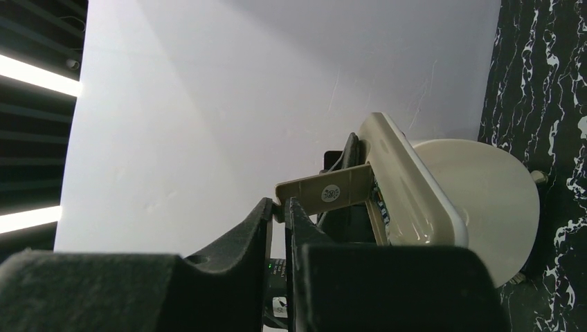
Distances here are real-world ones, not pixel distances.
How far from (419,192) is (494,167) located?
380mm

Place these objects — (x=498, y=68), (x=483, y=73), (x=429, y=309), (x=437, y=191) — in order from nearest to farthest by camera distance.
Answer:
(x=429, y=309), (x=437, y=191), (x=498, y=68), (x=483, y=73)

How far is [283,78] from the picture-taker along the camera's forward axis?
685mm

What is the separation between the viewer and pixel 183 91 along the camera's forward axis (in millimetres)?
699

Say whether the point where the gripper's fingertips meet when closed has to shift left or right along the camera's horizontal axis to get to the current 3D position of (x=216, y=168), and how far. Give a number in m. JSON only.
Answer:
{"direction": "left", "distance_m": 0.174}

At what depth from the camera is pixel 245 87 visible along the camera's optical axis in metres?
0.69

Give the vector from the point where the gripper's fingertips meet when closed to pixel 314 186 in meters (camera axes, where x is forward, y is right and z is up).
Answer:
(0.024, 0.020, 0.008)

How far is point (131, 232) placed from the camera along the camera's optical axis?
72.0 cm

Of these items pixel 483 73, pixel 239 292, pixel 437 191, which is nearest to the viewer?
pixel 239 292

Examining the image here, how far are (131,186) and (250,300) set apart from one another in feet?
2.41

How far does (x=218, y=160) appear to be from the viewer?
0.70m

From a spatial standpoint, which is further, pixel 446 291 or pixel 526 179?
pixel 526 179

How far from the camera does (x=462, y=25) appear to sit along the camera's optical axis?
2.163 ft

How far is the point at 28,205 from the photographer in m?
1.83

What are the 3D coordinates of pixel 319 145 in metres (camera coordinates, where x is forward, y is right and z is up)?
(0.687, 0.058, 0.054)

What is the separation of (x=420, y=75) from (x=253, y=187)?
456 mm

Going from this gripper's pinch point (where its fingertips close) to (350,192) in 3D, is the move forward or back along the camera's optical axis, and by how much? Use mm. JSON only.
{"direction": "forward", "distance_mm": 24}

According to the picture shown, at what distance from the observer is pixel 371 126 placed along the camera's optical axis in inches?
7.38

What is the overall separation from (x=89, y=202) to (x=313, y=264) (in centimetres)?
85.2

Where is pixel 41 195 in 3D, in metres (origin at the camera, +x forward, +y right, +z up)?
(1.907, -1.625, -0.169)

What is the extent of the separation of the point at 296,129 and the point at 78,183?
1.790 feet

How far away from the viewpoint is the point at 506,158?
41.5 centimetres

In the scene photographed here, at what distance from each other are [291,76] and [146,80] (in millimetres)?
343

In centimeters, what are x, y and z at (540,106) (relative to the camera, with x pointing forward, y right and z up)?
(47.4, 39.4, 10.1)

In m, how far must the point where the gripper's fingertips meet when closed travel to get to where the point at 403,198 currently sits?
0.06

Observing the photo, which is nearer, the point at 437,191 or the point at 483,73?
the point at 437,191
